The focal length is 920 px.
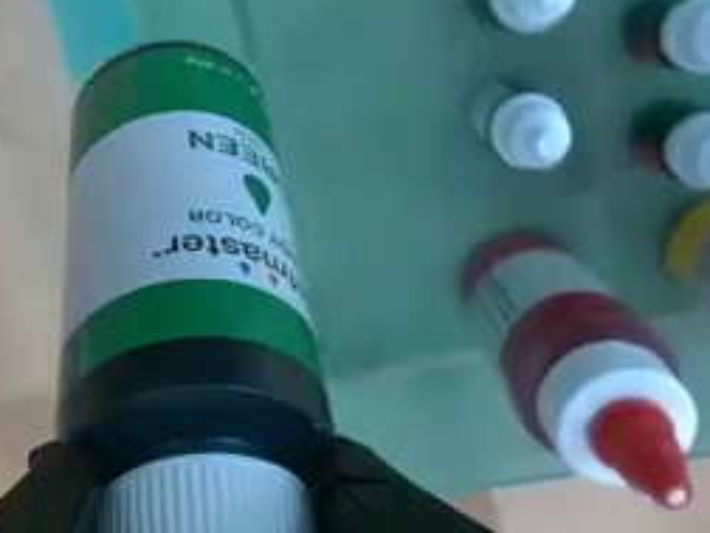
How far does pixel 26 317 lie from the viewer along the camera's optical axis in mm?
286

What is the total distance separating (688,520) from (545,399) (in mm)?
138

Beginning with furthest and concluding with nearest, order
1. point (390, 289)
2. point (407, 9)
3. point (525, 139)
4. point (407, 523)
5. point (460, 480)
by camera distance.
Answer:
point (460, 480) → point (390, 289) → point (407, 9) → point (525, 139) → point (407, 523)

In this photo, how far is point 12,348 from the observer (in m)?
0.29

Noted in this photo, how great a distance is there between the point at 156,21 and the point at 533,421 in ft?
0.49

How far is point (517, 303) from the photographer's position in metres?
0.25

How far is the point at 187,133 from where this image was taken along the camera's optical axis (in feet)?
0.43

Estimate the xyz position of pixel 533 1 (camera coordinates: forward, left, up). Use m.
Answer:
(0.232, -0.039, 0.061)

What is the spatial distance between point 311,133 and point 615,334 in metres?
0.11

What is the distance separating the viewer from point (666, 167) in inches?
11.22

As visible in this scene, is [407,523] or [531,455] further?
[531,455]

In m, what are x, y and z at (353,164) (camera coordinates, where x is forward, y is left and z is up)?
(0.281, 0.002, 0.030)

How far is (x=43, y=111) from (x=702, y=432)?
0.23 meters

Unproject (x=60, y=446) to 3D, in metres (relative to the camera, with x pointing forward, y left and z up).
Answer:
(0.097, 0.032, -0.020)

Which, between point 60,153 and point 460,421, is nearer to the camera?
point 60,153

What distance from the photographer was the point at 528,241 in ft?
0.94

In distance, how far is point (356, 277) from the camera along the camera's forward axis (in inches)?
11.43

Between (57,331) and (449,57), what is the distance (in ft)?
0.47

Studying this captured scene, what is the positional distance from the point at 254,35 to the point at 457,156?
6.8 cm

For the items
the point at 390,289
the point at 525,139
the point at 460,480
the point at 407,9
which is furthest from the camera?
the point at 460,480

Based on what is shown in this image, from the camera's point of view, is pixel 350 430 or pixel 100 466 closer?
pixel 100 466

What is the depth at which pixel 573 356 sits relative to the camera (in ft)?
0.69

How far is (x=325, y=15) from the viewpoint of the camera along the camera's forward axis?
26.9 cm
